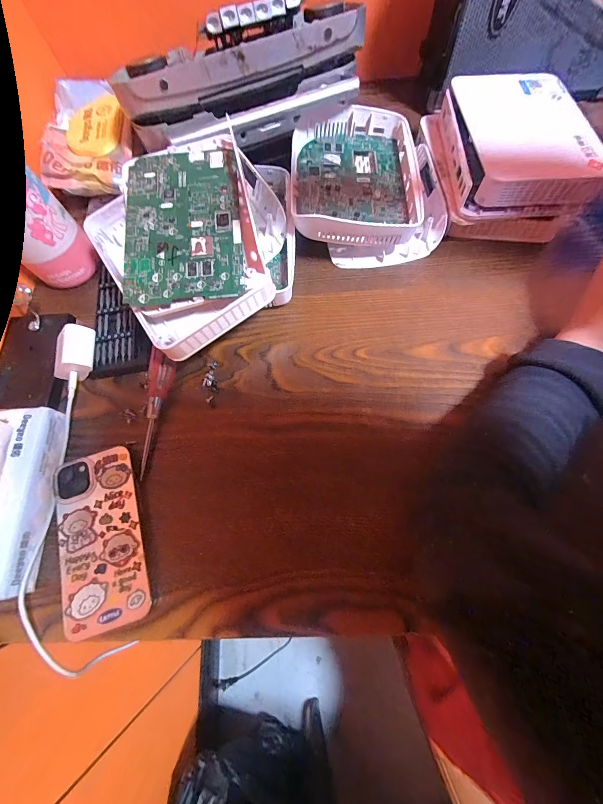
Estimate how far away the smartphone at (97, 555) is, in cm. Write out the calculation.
Opposite edges: (85, 456), (111, 631)
Real span across the line of sight ≈ 15.4 cm
Apparent span = √((111 − 85)² + (631 − 456)²) = 177 px
Focal length ≈ 310 px
Depth = focal length × real span ÷ apparent span = 310 × 15.4 ÷ 177 = 27.0 cm
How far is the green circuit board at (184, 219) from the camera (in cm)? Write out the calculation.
Opposite edges: (182, 150), (182, 303)
Real span across the line of sight ≈ 14.1 cm
Apparent span = 303 − 150 = 153 px
Depth = focal length × real span ÷ apparent span = 310 × 14.1 ÷ 153 = 28.6 cm
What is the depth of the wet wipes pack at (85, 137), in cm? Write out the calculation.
Opposite edges: (87, 79), (87, 197)
Real span across the line of sight ≈ 14.9 cm
Apparent span = 197 − 79 = 118 px
Depth = focal length × real span ÷ apparent span = 310 × 14.9 ÷ 118 = 39.1 cm
